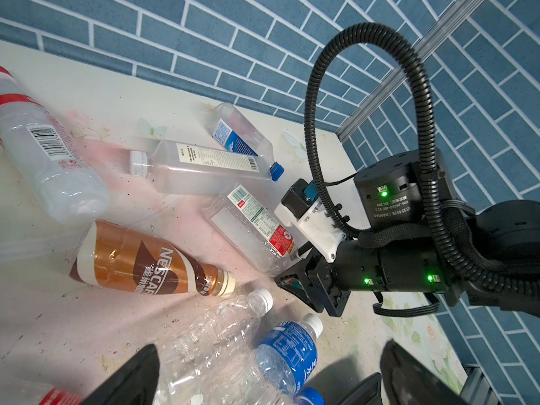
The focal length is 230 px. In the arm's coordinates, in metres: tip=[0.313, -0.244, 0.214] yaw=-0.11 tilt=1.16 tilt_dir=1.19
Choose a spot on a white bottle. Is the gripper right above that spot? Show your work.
White bottle: pixel (71, 190)
Spot straight below the gripper: (161, 378)
Error right in the image ≈ -0.129 m
Error up in the image ≈ 0.140 m
Image right, in the arm's axes = (cos(yaw), sin(yaw)) = (cos(-0.11), sin(-0.11)) = (0.994, -0.110)
Image up, in the arm's axes = (-sin(yaw), cos(yaw)) = (0.110, 0.994)
Move = error right · image right + error up · image up = -0.129 · (0.994, -0.110) + 0.140 · (0.110, 0.994) = (-0.113, 0.153) m
Goal = tip + move = (0.313, -0.244) + (-0.113, 0.153) = (0.200, -0.091) m
Distance to move = √((-0.113)² + 0.153²) = 0.190 m
Lined up (within 0.02 m)? 0.190 ≥ 0.02, so no
